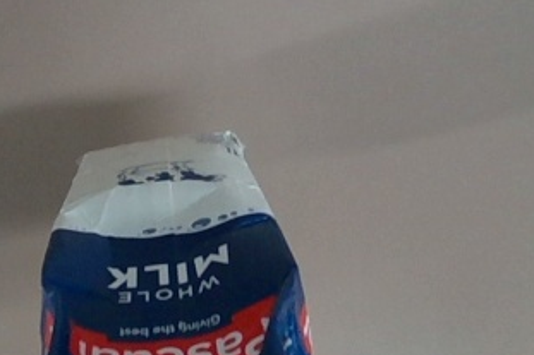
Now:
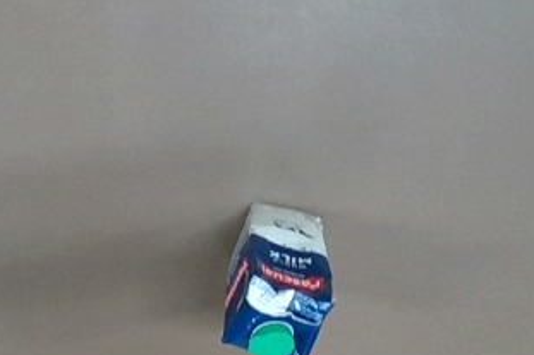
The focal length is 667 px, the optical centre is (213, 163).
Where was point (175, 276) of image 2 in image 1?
hidden
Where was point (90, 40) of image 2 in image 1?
out of view
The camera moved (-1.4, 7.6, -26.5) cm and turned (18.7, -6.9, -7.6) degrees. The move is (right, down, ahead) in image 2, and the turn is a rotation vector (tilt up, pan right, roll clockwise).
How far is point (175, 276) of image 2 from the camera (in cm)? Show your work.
Same point in image 1: hidden, so can't triangulate
Depth ≈ 69.4 cm
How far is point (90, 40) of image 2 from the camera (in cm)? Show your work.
Same point in image 1: out of view, so can't triangulate
Depth ≈ 65.8 cm
